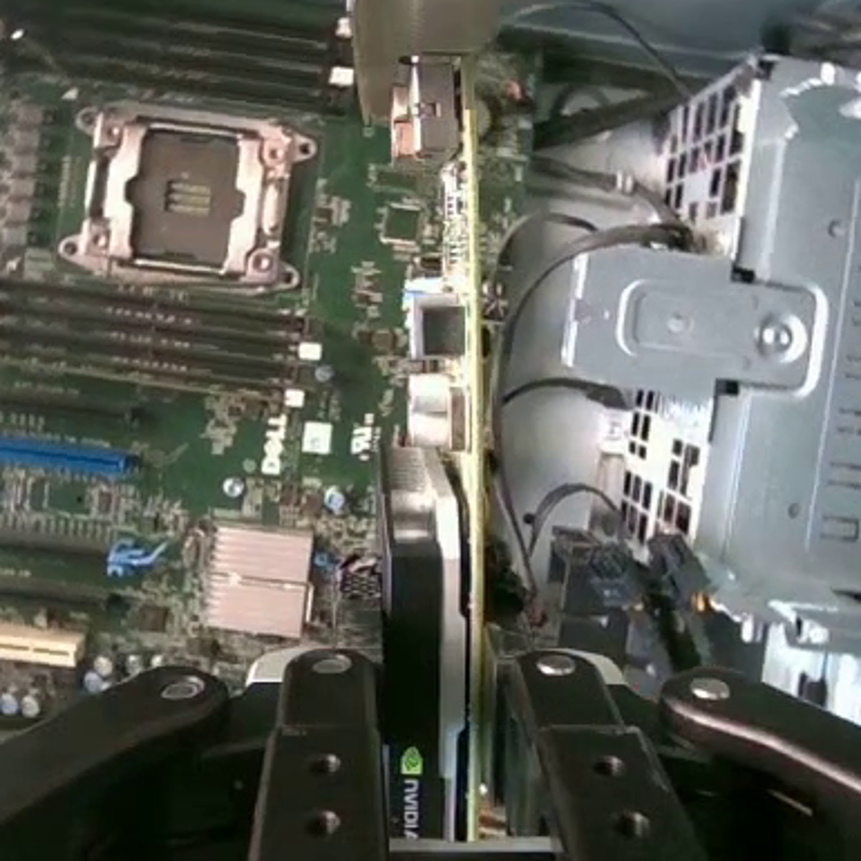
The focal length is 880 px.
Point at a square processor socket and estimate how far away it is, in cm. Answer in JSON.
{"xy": [188, 188], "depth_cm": 37.6}
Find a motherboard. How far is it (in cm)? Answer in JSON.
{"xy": [144, 296], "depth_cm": 37.5}
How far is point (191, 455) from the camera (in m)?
0.38
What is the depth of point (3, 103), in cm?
37.4
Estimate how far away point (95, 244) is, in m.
0.37
